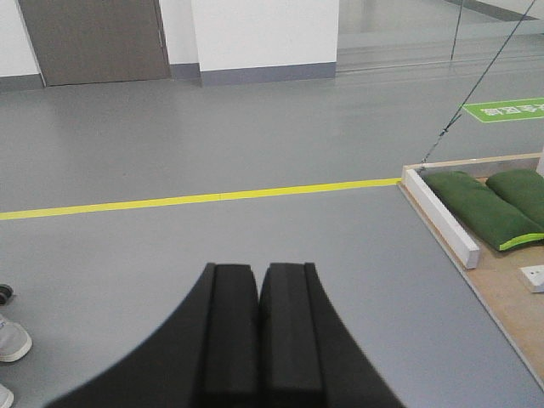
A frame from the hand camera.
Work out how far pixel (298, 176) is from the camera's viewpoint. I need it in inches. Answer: Along the camera's viewing axis, pixel (298, 176) is 74 in out.
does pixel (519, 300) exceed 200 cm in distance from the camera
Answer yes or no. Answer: No.
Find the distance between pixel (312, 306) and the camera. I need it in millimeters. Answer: Pixel (312, 306) sits 109 mm from the camera.
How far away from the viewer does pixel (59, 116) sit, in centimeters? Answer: The z-distance from the camera to pixel (59, 116) is 264 cm.
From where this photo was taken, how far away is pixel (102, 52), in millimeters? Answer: In camera coordinates, pixel (102, 52) has a depth of 3038 mm.
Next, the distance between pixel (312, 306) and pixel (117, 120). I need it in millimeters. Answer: The distance from pixel (312, 306) to pixel (117, 120) is 2617 mm.
